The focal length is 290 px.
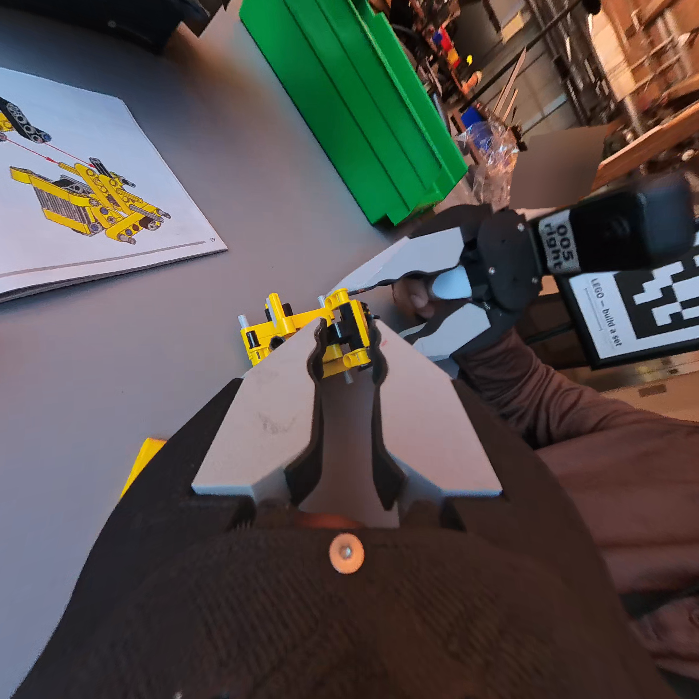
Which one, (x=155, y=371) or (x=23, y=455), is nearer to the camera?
(x=23, y=455)

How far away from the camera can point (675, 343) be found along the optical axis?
0.591 metres

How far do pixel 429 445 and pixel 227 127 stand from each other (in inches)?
11.28

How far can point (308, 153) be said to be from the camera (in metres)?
0.318

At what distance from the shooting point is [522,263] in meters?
0.214

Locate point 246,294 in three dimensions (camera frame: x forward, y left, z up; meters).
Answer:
(0.188, 0.066, 0.035)

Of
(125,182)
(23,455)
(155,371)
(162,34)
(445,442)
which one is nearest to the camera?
(445,442)

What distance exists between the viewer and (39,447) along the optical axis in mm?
100

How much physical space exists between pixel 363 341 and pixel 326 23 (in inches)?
13.39

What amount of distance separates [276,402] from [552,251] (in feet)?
0.717

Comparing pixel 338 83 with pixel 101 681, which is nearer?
pixel 101 681

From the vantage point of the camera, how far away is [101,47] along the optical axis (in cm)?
17.8

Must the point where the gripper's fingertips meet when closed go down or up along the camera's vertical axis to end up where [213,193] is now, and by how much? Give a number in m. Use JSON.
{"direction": "up", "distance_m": 0.091}

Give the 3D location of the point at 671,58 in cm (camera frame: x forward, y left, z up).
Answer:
(412.4, -453.4, 409.3)

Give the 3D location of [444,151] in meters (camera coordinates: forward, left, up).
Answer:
(0.455, -0.147, 0.308)

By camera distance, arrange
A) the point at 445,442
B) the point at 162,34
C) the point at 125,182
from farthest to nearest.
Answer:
the point at 162,34, the point at 125,182, the point at 445,442

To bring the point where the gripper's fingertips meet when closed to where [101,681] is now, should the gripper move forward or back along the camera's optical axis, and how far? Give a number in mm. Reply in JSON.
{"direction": "back", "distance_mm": 115}

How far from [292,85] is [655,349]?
0.808 metres

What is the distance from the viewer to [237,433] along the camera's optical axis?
0.076 meters

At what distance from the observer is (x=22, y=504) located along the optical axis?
93 millimetres

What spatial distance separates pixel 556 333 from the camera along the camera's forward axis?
712mm

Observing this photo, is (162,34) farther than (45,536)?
Yes

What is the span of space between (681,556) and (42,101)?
52.2 centimetres

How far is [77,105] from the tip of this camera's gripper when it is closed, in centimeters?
18.0

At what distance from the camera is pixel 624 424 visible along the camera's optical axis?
0.352 m

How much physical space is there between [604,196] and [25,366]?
0.885ft

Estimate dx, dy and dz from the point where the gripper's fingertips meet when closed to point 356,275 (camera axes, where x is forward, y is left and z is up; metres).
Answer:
(0.028, -0.004, 0.031)
